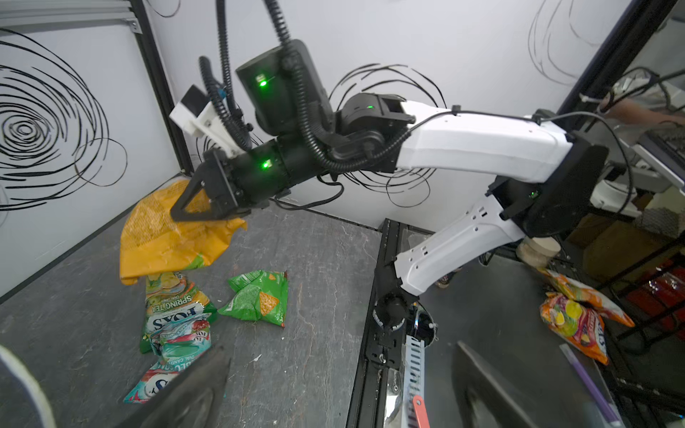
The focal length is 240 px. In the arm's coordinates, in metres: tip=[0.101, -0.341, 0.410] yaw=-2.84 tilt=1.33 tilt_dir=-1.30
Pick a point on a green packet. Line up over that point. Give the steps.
Green packet: pixel (260, 300)
Going straight down, the gripper lands: below the picture
Gap right in the picture ≈ -0.120 m
Gap up in the picture ≈ 0.221 m
Picture right, in the arm's axes = (cos(yaw), sin(yaw)) = (cos(-2.84), sin(-2.84)) = (-0.955, -0.297)
Picture up, in the arm's axes = (-sin(yaw), cos(yaw)) = (0.297, -0.955)
Move = gap right · picture right + gap up · picture up = -0.120 · (-0.955, -0.297) + 0.221 · (0.297, -0.955) = (0.180, -0.175) m
Goal = tip + move = (0.101, -0.341) + (0.180, -0.175) = (0.281, -0.516) m
Length of the move = √(0.180² + (-0.175)²) = 0.251 m
Lined up to begin with (within 0.02 m)? 0.251 ≥ 0.02, so no
